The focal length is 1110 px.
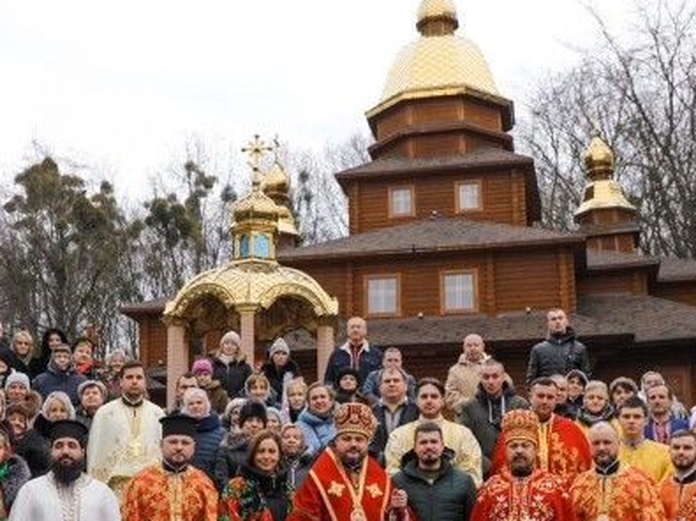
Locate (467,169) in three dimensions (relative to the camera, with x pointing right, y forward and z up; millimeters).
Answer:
(3082, 29006, 2320)

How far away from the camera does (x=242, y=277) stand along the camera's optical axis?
16.1 meters

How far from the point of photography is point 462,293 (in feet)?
82.4

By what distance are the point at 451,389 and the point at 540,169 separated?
33.5 m

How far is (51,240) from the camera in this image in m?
40.8

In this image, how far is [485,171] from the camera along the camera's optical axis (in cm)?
2903

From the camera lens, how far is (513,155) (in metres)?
28.7

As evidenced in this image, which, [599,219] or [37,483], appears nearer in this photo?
[37,483]

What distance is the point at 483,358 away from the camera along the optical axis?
10317mm

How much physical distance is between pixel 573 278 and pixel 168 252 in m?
21.7

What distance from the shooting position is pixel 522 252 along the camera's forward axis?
24858mm

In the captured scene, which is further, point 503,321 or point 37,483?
point 503,321

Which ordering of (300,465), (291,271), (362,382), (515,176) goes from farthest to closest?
1. (515,176)
2. (291,271)
3. (362,382)
4. (300,465)

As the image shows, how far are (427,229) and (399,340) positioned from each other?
431cm

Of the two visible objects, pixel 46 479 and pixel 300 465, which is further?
pixel 300 465

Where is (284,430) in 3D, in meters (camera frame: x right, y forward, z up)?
(-0.45, 7.83, -1.21)

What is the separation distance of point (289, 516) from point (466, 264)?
18.4m

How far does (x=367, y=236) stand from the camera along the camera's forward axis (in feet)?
88.5

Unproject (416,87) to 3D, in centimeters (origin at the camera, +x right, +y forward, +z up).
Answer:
(190, 3141, 480)

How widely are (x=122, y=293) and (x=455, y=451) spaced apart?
113 feet

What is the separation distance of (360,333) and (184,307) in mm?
5440

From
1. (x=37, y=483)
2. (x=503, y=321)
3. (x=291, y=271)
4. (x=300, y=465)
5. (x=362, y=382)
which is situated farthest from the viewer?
(x=503, y=321)

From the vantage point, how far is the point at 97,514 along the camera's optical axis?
21.3 feet
